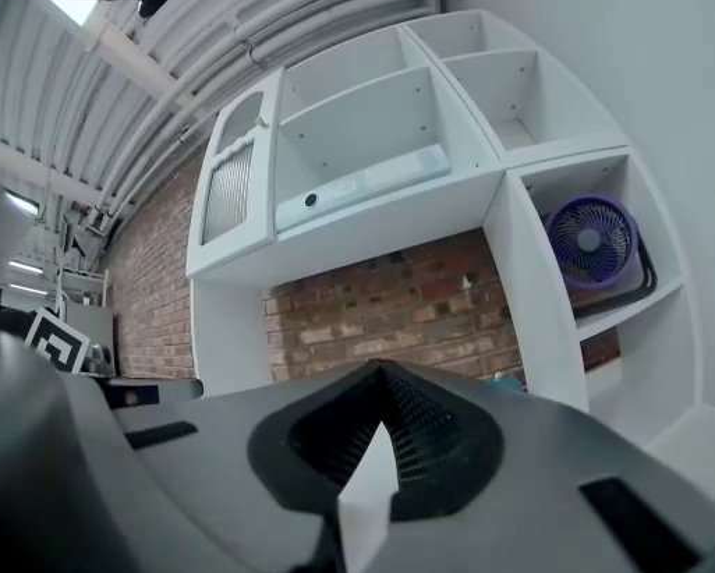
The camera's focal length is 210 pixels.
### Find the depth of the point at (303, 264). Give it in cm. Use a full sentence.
The point at (303, 264) appears at a camera distance of 52.9 cm.

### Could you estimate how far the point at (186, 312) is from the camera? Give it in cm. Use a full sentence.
From the viewpoint of this photo, the point at (186, 312) is 102.7 cm away.

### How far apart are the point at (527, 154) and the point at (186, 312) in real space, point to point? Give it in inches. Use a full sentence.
The point at (527, 154) and the point at (186, 312) are 59.5 in apart.

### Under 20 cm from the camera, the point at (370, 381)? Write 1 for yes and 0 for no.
1

